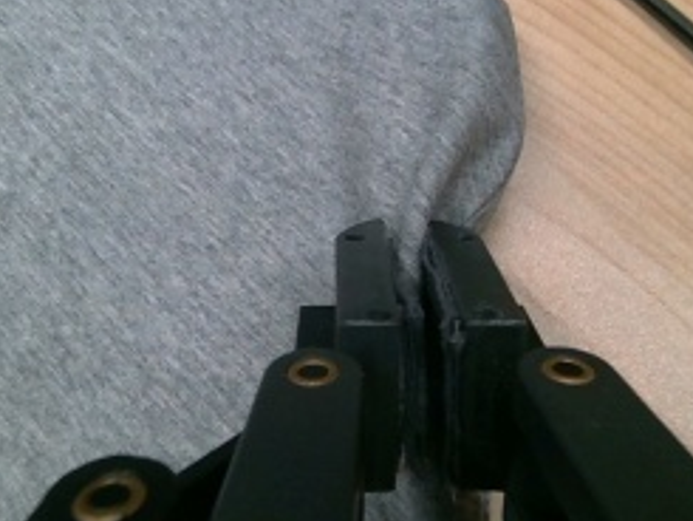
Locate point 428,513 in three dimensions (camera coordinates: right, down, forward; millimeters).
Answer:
(11, 34, 83)

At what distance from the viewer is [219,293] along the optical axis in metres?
0.10

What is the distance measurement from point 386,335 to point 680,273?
69 millimetres

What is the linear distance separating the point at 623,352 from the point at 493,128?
47 millimetres

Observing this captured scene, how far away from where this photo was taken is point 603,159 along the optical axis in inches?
4.82

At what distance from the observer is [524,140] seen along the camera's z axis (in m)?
0.12

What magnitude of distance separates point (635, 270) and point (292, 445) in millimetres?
82

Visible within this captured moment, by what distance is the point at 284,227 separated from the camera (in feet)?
0.34

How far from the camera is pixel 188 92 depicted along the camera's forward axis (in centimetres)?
12.0

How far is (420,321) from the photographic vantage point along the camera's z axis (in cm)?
8.8

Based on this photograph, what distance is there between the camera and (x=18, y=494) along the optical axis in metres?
0.09

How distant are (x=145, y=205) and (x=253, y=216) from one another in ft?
0.07

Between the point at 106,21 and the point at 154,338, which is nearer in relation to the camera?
the point at 154,338

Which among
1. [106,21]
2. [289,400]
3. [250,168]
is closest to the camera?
[289,400]

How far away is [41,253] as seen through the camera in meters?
0.11

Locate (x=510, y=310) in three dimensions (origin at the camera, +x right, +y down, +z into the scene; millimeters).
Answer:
(20, 6, 76)

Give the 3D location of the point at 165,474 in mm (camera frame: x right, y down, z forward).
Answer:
(-17, 20, 60)

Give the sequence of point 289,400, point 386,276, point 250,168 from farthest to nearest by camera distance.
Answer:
1. point 250,168
2. point 386,276
3. point 289,400

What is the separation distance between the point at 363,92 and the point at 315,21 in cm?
2.4

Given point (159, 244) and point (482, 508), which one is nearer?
point (482, 508)

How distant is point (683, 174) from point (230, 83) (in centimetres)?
9.1

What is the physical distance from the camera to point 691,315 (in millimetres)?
111
